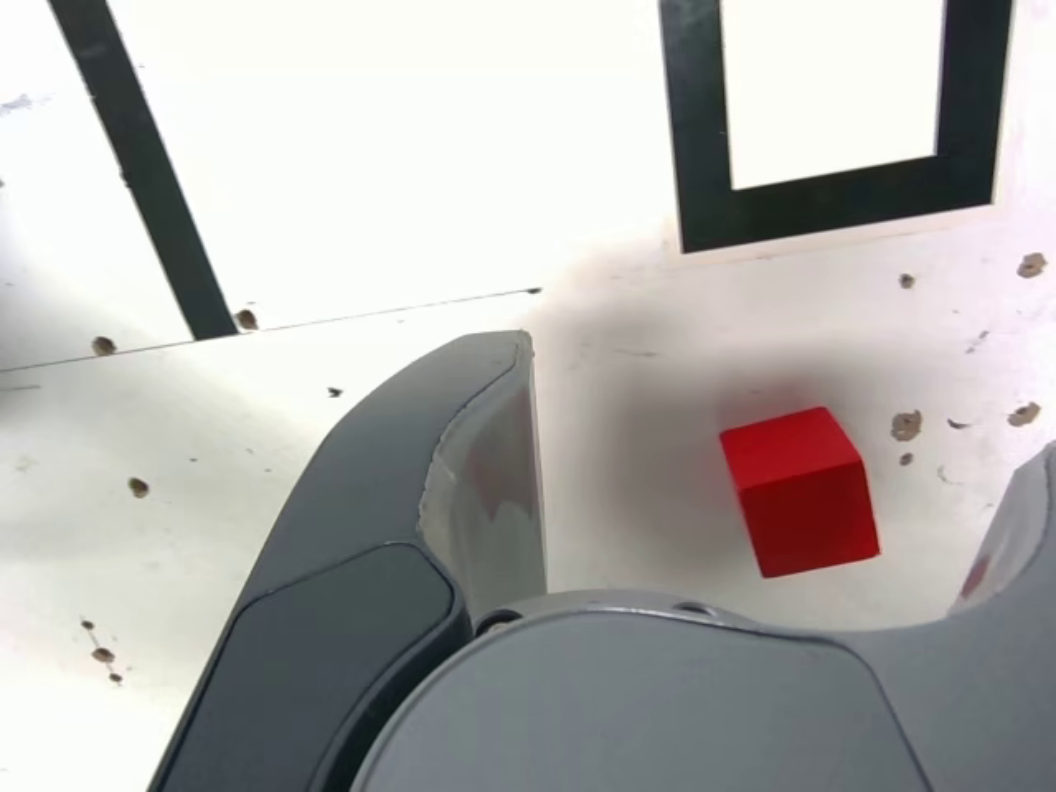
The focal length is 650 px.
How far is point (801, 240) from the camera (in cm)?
21.4
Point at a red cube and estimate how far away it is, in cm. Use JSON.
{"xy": [797, 469], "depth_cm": 20.9}
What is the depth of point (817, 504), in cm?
21.0
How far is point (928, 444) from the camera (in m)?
0.240
